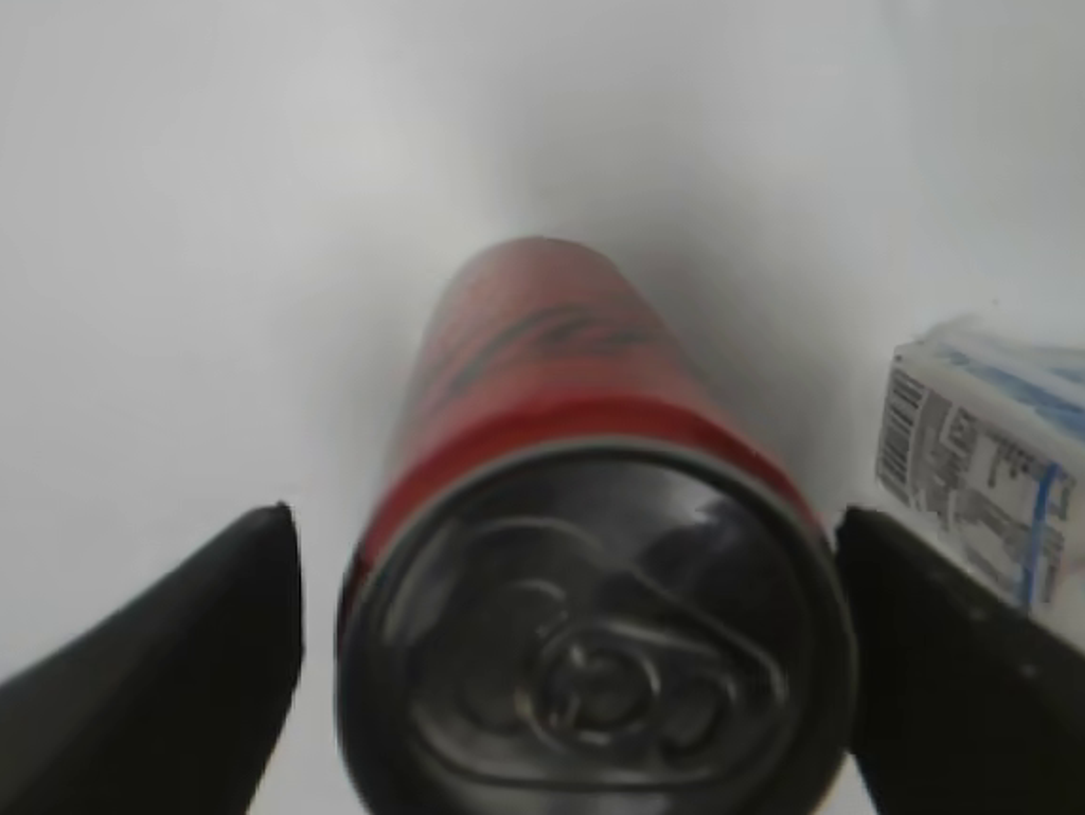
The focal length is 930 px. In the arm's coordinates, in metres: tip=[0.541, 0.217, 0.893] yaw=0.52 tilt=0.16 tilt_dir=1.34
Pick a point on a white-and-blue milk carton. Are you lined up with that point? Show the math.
White-and-blue milk carton: at (1029, 484)
Going straight down, the gripper lands at: (566, 585)
Gap right in the image ≈ 0.094 m
Gap up in the image ≈ -0.008 m, ignoring height (the point only appears above the landing spot because of the viewpoint)
Image right, in the arm's axes = (cos(yaw), sin(yaw)) = (cos(0.52), sin(0.52)) = (0.868, 0.497)
Image up, in the arm's axes = (-sin(yaw), cos(yaw)) = (-0.497, 0.868)
Move = gap right * image right + gap up * image up = 0.094 * (0.868, 0.497) + (-0.008) * (-0.497, 0.868) = (0.086, 0.040) m
Target = tip + move = (0.541, 0.217) + (0.086, 0.040) = (0.627, 0.257) m
Length of the move = sqrt(0.086^2 + 0.040^2) = 0.095 m
Lined up (within 0.02 m)? 0.095 >= 0.02, so no
